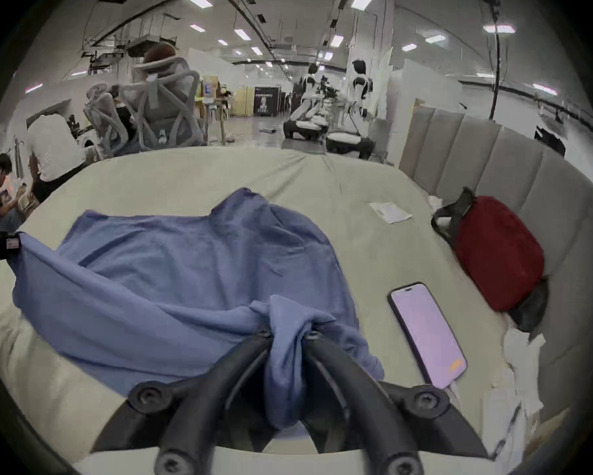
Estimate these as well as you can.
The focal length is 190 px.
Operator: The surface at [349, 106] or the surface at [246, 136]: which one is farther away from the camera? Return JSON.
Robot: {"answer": "surface at [246, 136]"}
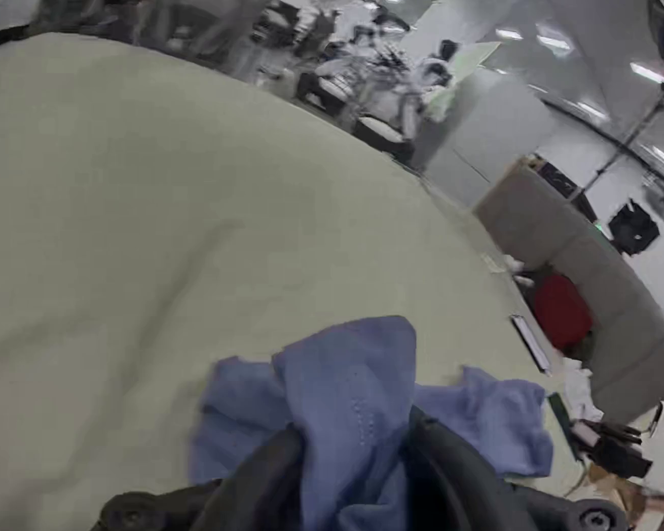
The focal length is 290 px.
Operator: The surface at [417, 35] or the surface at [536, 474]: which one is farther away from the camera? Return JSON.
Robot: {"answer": "surface at [417, 35]"}
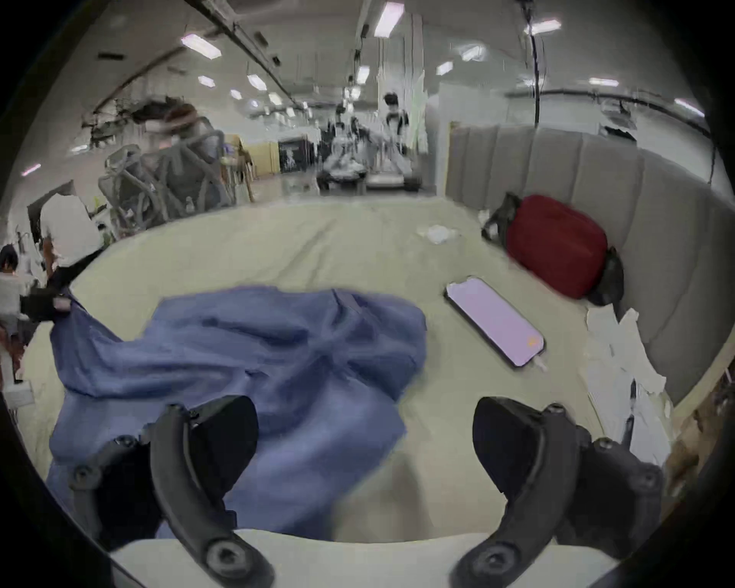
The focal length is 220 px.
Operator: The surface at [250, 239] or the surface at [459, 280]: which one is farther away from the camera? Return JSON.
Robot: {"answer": "surface at [250, 239]"}
